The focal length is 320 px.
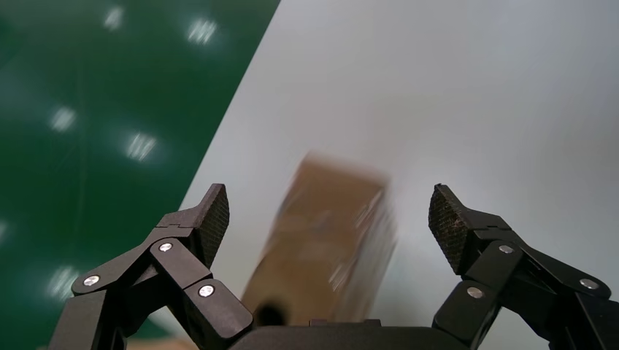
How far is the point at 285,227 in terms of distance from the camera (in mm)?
179

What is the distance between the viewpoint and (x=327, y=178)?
0.182 metres

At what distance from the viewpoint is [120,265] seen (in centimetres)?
9.9

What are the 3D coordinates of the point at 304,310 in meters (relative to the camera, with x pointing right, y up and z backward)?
(-0.003, -0.068, -0.163)

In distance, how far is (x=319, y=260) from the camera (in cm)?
16.9

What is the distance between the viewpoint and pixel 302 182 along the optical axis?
18.5cm

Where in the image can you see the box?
(328, 240)

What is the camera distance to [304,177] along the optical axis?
18.5cm

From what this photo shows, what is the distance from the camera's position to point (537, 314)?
0.321ft

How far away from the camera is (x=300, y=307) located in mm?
164
